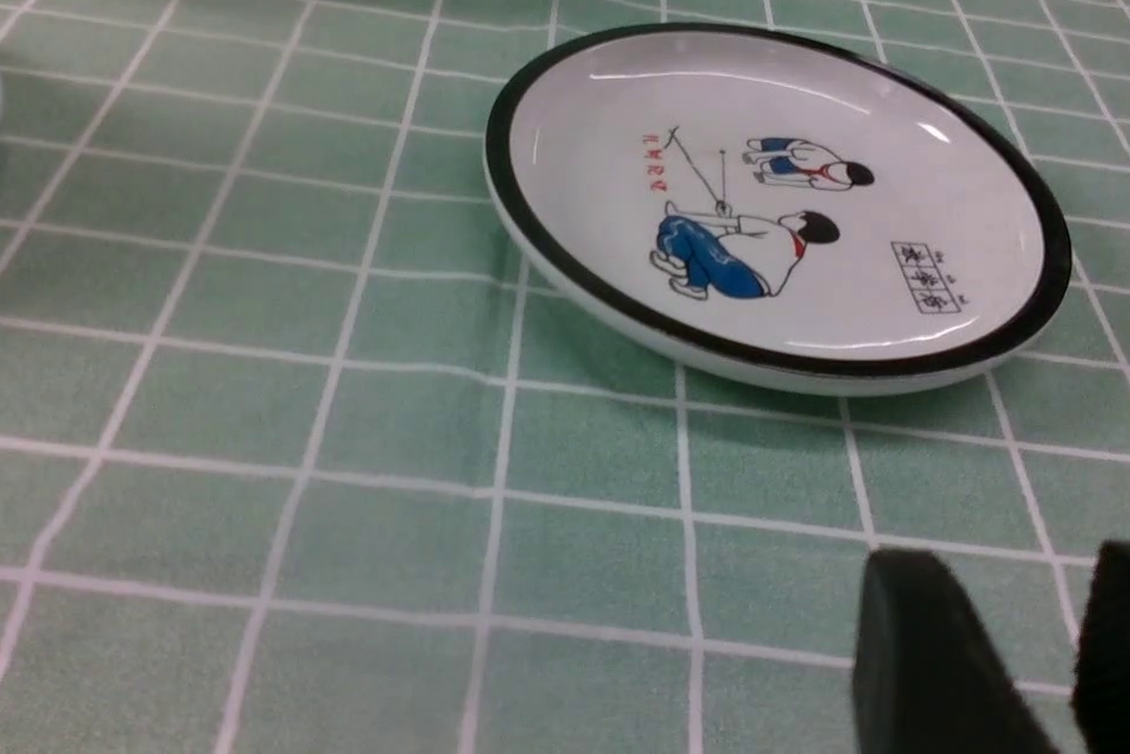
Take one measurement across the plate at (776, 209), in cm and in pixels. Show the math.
True size ≈ 18.7 cm
Edge pixels: (487, 128), (1064, 293)
Size in pixels = sqrt((1064 - 487)^2 + (293 - 128)^2) = 600 px
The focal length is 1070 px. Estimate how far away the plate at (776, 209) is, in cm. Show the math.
Distance = focal length * true size / size in pixels = 1070 * 18.7 / 600 = 33.3 cm
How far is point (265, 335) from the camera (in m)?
0.295
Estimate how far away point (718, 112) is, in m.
0.404
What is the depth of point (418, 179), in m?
0.357
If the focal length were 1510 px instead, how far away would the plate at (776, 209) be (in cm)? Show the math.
Distance = focal length * true size / size in pixels = 1510 * 18.7 / 600 = 47.1 cm
